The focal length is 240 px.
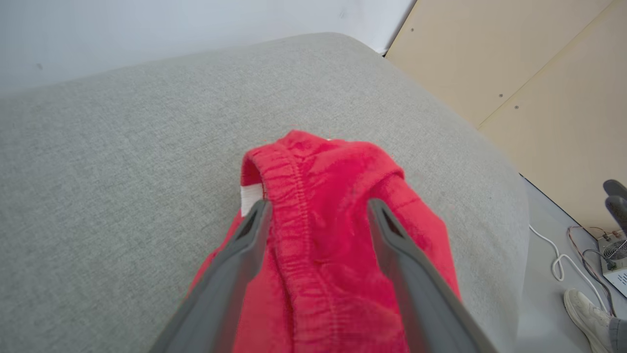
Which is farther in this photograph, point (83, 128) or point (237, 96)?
point (237, 96)

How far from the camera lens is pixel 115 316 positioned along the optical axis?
0.109 meters

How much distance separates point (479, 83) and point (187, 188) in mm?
1232

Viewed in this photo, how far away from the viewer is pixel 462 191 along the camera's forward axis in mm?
278

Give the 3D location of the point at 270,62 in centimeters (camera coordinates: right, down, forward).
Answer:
(-5.3, -13.9, 31.1)

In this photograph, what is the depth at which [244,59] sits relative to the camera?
0.991 ft

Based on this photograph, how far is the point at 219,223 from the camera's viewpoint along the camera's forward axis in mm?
152

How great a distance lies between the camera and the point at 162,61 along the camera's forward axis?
258 mm

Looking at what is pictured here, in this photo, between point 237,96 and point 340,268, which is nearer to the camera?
point 340,268

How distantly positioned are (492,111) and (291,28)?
0.948 m

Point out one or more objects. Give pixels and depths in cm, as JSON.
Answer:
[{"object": "tan panel", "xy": [514, 64], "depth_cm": 91.0}]

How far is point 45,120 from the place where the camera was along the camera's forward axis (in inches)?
6.62

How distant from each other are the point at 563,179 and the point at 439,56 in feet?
2.455

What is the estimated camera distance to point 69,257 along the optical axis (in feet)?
0.384

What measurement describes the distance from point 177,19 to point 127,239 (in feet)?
1.356

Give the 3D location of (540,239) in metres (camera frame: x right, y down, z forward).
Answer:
(0.835, 0.253, 0.846)

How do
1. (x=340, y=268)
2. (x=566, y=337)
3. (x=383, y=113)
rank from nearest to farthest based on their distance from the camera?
1. (x=340, y=268)
2. (x=383, y=113)
3. (x=566, y=337)

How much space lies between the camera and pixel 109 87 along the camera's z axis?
210 mm
